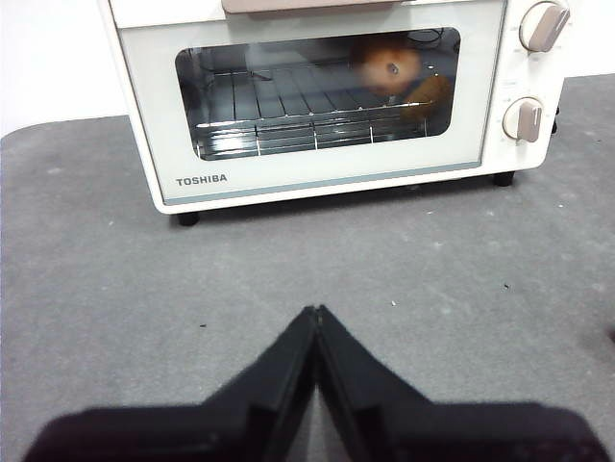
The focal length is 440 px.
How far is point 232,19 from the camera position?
0.307 meters

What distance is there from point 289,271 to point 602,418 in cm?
21.6

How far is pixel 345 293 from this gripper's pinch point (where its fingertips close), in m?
0.199

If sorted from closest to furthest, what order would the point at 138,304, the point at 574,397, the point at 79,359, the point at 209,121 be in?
the point at 574,397 < the point at 79,359 < the point at 138,304 < the point at 209,121

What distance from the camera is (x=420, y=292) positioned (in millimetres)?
316

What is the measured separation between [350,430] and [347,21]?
1.013ft

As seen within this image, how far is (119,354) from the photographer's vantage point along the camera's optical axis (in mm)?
282

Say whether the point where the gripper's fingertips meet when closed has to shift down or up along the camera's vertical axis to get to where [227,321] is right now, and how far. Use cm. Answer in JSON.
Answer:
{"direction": "down", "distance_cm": 3.3}

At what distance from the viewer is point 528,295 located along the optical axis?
1.011 feet

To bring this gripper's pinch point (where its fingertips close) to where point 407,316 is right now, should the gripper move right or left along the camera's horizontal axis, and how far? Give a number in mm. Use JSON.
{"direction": "right", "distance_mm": 62}

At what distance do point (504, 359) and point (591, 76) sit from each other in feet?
2.346

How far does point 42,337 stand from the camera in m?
0.298

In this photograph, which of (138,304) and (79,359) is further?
(138,304)

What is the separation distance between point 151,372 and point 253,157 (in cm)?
18.5

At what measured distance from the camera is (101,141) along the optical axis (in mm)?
610

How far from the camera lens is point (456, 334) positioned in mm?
282

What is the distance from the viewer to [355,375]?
8.8cm

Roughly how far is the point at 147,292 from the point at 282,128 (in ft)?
0.549

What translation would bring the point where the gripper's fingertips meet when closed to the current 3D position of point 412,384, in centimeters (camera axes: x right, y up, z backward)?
(5.5, -5.8, -12.9)

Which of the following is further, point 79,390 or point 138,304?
point 138,304

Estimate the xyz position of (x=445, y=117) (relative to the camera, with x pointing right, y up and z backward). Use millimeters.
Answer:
(112, 98, -376)

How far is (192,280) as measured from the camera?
1.123ft

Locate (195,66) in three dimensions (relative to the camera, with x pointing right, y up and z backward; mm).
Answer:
(-87, 120, -321)

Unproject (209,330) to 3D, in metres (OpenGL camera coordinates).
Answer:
(-0.071, -0.067, -0.296)

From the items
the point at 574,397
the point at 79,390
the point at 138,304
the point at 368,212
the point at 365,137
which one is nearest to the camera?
the point at 574,397

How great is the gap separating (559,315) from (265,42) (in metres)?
0.278

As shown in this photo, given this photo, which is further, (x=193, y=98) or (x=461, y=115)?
(x=461, y=115)
